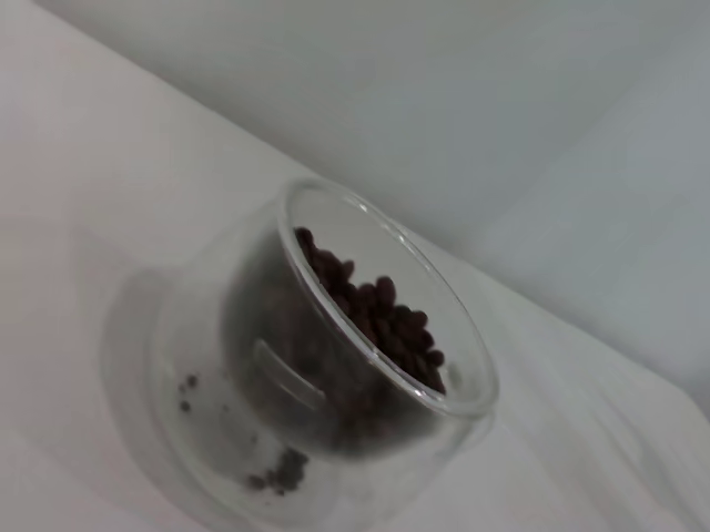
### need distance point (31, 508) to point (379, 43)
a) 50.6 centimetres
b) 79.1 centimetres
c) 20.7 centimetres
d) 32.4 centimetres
d)

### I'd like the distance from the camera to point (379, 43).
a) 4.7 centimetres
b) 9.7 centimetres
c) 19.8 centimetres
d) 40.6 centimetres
d)

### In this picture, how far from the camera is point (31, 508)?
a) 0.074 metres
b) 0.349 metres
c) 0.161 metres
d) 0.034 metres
c)

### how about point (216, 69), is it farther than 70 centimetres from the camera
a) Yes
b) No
b)

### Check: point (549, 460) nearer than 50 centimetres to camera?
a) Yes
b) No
a)

